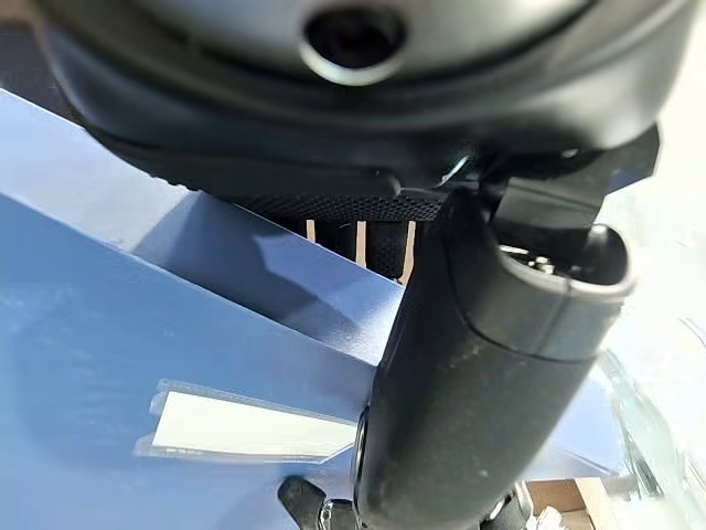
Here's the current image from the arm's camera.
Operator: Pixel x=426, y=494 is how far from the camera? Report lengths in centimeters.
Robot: 10.2 centimeters
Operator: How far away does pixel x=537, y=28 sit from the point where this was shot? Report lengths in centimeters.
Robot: 5.0 centimeters
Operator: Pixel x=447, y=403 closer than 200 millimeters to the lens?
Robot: yes
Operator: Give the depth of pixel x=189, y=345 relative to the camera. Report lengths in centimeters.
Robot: 11.4 centimeters
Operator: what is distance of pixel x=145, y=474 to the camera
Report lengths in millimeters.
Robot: 160 millimeters
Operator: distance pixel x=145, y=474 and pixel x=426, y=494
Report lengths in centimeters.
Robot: 14.0 centimeters
